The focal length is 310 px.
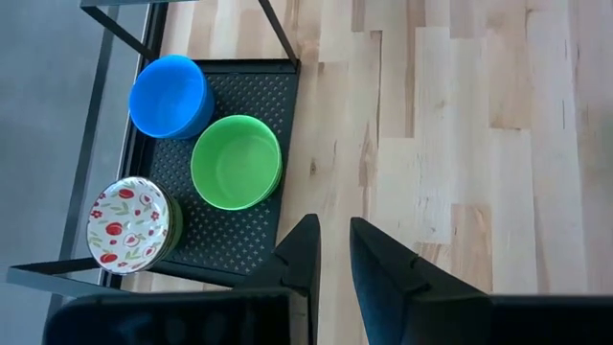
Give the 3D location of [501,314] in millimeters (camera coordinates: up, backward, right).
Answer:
(-16, -35, 22)

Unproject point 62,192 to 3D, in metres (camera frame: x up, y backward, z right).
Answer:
(-0.085, -1.580, -1.269)

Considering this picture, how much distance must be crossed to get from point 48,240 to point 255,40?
1.724 m

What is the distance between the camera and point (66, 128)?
5.424ft

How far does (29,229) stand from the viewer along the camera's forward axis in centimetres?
159.4

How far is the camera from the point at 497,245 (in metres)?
0.348

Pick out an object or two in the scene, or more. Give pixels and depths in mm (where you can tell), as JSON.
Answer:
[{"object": "bright green bowl", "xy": [237, 163], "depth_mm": 429}, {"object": "black wire-mesh tray", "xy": [225, 240]}]

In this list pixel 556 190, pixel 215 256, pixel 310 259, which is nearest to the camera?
pixel 310 259

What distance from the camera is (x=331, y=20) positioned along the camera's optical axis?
17.58 inches

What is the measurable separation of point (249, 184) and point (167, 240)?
12.2 centimetres

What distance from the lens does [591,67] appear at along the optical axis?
0.357 metres

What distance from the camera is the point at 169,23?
516 millimetres

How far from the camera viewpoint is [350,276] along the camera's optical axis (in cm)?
38.0

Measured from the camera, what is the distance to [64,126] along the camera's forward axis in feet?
5.451

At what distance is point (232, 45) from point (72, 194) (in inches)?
61.62

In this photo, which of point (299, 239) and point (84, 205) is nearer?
point (299, 239)

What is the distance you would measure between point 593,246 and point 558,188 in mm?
68

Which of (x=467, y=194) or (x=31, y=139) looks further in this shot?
(x=31, y=139)
